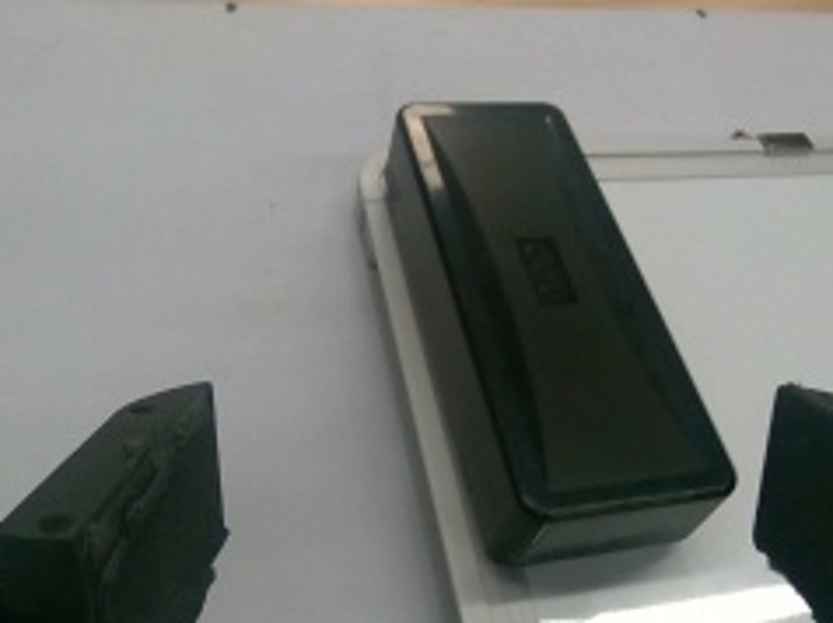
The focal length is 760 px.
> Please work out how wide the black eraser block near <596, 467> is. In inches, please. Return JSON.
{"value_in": 2.2}
